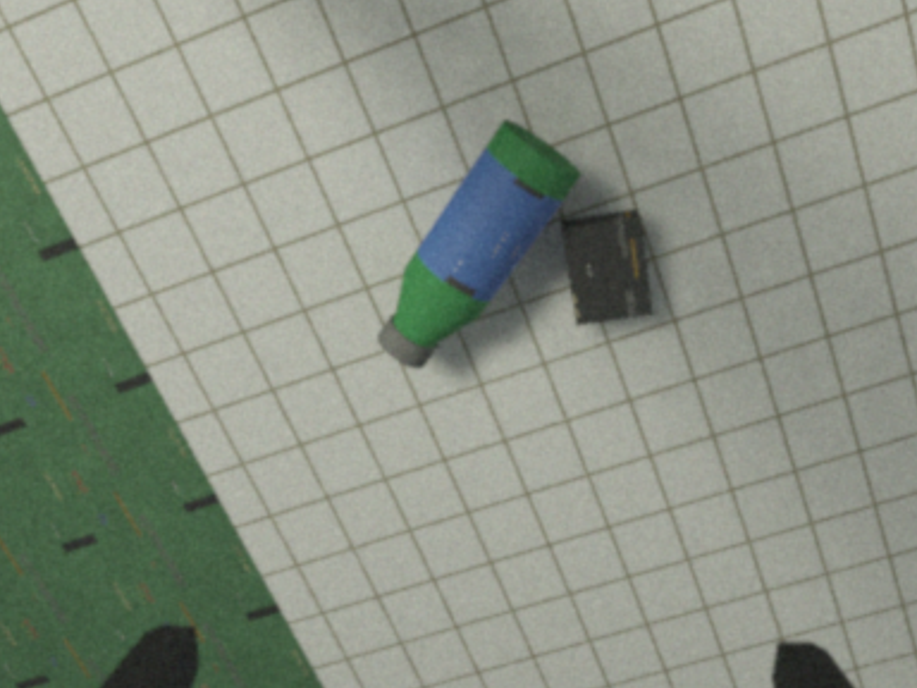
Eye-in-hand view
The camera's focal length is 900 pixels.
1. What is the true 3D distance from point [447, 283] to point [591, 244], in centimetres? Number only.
7.7
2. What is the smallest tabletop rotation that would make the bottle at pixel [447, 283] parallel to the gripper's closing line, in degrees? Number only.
58
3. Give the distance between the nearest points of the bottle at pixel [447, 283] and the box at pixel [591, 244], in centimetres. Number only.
0.9
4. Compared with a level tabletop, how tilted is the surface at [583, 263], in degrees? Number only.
0
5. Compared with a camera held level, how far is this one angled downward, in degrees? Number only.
67
